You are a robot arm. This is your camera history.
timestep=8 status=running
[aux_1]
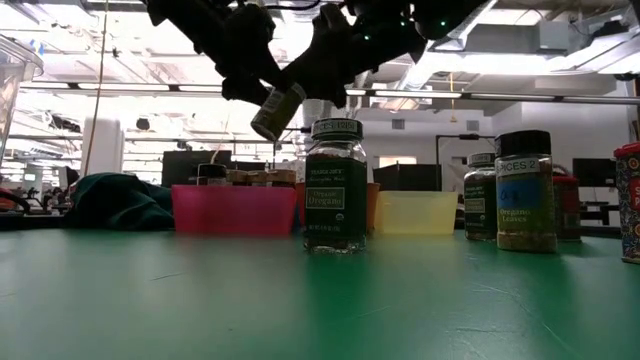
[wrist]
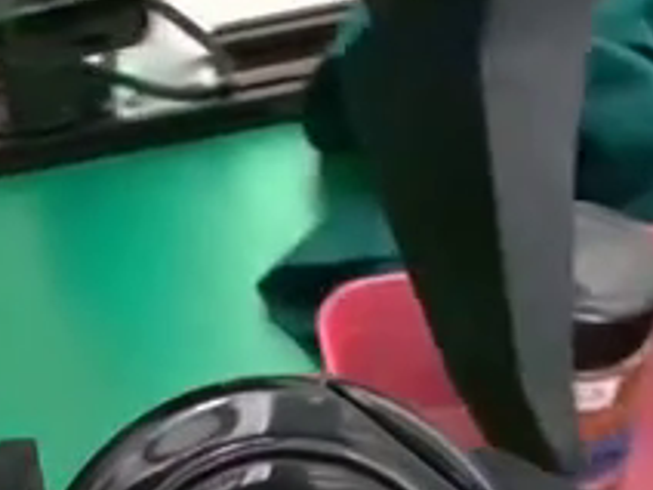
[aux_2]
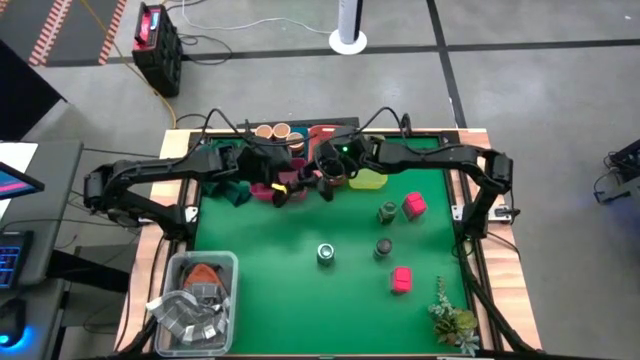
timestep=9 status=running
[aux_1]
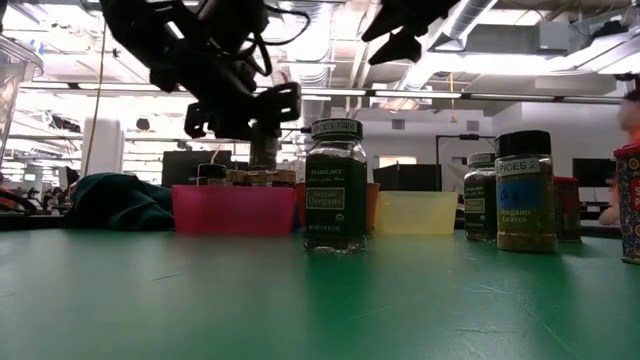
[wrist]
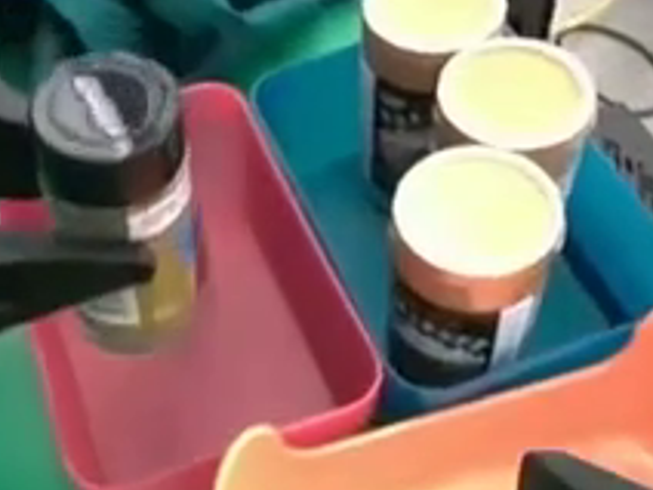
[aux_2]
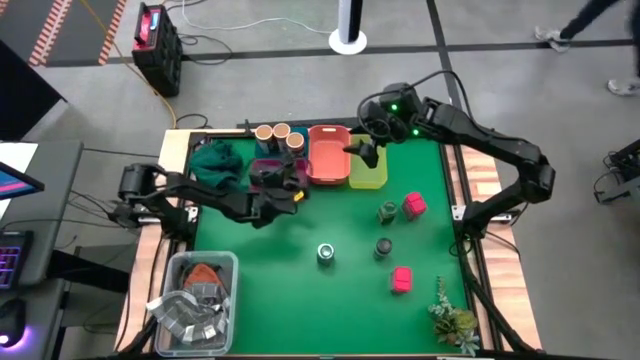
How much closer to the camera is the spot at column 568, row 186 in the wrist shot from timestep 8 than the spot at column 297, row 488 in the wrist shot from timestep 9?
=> 25.7 centimetres
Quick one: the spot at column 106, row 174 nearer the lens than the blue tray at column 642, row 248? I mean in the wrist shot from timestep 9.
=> yes
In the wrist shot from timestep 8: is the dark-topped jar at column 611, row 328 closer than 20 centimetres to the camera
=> no
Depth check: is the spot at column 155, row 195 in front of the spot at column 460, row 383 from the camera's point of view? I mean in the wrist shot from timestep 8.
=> no
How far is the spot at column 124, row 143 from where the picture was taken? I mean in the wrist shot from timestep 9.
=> 27.5 centimetres
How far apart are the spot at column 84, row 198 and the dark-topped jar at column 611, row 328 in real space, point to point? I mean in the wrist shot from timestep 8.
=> 29.5 centimetres
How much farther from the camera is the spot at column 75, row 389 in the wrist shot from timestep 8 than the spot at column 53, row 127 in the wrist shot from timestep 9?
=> 12.4 centimetres
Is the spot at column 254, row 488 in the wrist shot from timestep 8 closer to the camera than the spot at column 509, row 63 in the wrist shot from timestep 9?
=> yes
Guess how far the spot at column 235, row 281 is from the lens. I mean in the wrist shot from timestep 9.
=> 49.3 centimetres
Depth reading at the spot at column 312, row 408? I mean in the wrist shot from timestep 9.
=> 44.9 centimetres
